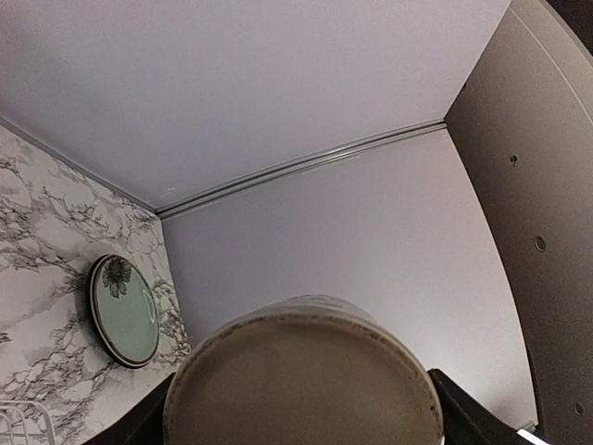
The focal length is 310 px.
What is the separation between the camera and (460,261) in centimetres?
81.9

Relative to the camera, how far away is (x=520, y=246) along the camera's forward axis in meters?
1.972

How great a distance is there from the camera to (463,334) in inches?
30.38

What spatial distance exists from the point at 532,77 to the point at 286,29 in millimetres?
1786

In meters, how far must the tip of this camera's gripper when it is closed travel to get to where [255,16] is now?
0.468

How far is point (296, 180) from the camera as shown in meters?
0.913

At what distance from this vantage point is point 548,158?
58.03 inches

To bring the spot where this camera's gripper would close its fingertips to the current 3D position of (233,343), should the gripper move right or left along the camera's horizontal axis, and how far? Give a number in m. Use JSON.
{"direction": "left", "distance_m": 0.019}

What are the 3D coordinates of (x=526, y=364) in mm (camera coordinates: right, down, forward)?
(686, 416, 724)

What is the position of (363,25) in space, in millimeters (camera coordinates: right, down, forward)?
(106, -350, 455)

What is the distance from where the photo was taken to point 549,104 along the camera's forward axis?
1316 mm

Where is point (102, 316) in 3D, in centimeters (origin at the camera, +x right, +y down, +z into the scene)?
(-31.6, 13.9, 41.2)

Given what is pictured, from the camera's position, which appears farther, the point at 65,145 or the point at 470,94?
the point at 470,94

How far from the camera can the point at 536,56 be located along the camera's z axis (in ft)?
4.140

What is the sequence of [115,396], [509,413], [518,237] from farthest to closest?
[518,237], [509,413], [115,396]

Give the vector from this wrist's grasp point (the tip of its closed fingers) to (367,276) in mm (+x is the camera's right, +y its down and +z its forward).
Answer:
(176, 78, 741)

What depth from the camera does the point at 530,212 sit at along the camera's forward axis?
1.782 metres

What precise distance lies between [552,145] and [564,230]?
1.740 feet

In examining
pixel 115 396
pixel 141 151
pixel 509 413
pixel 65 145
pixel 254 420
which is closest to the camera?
pixel 254 420

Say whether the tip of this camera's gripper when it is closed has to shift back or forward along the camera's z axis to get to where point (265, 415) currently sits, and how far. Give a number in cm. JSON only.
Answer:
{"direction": "back", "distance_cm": 1.9}

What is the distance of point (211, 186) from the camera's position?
879 millimetres

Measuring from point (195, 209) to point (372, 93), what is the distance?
603 millimetres

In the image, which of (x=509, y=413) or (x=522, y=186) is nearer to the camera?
(x=509, y=413)

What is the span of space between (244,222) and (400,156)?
1.676 feet

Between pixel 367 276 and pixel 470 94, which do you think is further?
pixel 470 94

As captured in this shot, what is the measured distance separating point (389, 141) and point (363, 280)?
429mm

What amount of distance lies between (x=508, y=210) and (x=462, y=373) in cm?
178.7
